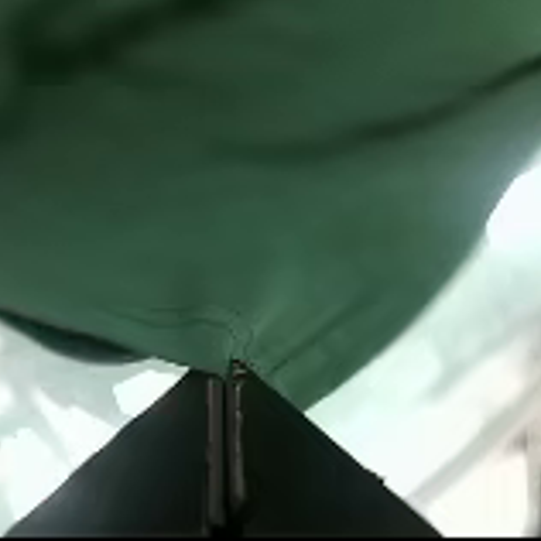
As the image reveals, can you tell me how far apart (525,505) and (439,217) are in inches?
10.10

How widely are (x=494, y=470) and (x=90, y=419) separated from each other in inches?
12.99

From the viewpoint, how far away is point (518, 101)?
19.65 inches

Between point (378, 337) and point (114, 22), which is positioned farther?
point (378, 337)

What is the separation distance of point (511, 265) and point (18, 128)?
0.363 meters

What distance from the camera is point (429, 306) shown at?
0.474 m

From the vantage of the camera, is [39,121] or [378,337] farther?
[378,337]

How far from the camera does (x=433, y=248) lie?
461 millimetres

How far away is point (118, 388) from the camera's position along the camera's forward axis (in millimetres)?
318

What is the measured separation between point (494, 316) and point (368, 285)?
5.61 inches

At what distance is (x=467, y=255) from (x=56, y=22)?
300mm

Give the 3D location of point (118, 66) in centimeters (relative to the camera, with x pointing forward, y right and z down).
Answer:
(29.0, -5.4, -7.2)

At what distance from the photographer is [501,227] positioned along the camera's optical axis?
1.707 ft

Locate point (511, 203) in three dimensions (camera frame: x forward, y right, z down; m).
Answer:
(0.525, 0.152, -0.042)

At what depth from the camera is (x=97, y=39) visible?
0.925 feet

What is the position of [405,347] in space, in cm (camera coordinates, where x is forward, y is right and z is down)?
(46.2, 7.5, 4.3)

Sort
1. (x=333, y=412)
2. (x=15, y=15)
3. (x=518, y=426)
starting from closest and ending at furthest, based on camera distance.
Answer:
(x=15, y=15), (x=333, y=412), (x=518, y=426)

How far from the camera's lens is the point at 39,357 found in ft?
0.951

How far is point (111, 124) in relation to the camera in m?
0.292

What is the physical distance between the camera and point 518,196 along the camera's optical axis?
1.742 feet

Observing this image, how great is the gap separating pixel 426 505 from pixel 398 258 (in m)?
0.161

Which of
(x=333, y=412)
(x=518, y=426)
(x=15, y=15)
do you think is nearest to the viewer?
(x=15, y=15)
